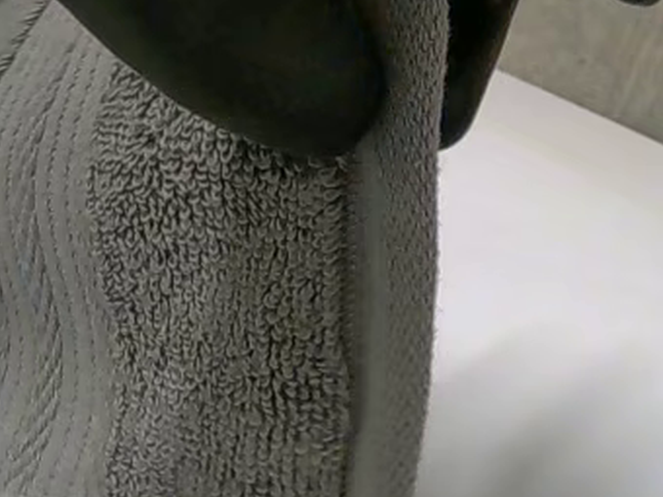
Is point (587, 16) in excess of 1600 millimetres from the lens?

no

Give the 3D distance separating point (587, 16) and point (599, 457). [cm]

about 48.8 centimetres

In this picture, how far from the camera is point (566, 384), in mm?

about 311 millimetres

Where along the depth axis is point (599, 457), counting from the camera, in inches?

about 11.1 inches

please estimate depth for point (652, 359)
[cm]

about 33.7 centimetres

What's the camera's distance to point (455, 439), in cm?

about 28.0 centimetres

